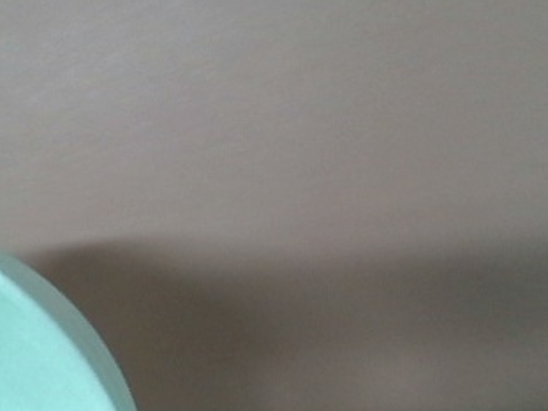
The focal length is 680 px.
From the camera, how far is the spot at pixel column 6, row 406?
around 174 millimeters
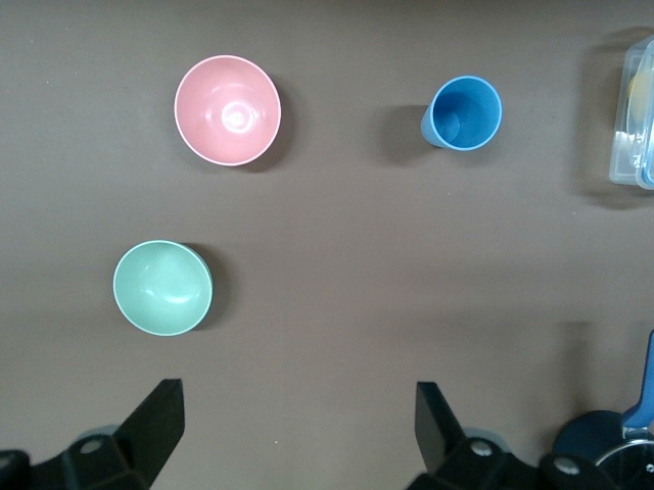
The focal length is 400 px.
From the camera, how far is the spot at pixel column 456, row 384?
around 621 millimeters
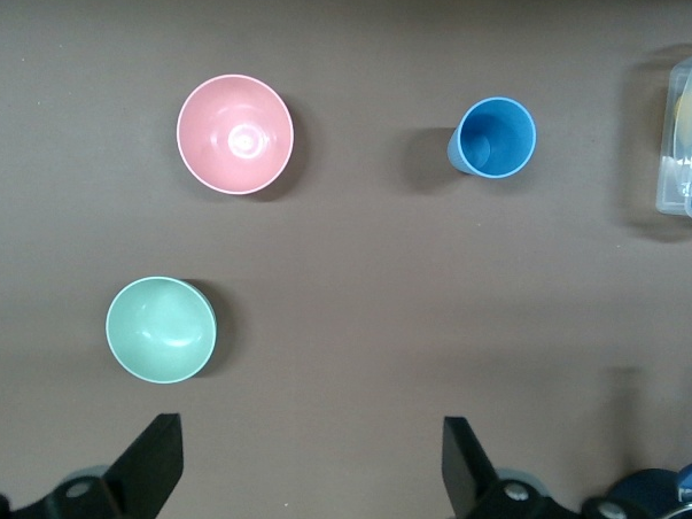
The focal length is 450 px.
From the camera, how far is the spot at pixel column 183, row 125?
around 527 millimeters
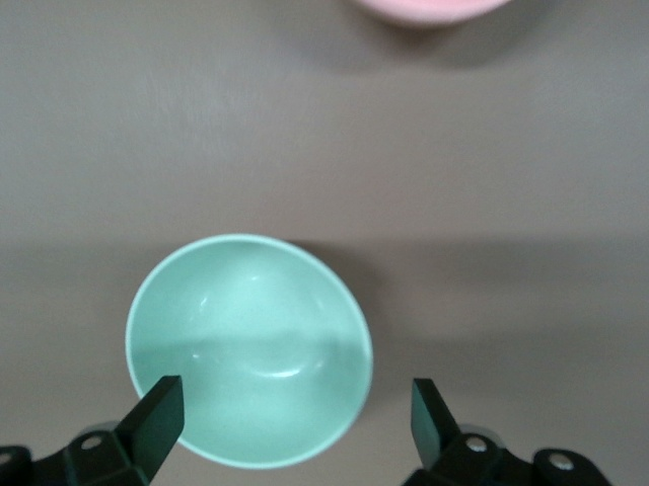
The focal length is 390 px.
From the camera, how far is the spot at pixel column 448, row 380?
around 258 millimeters
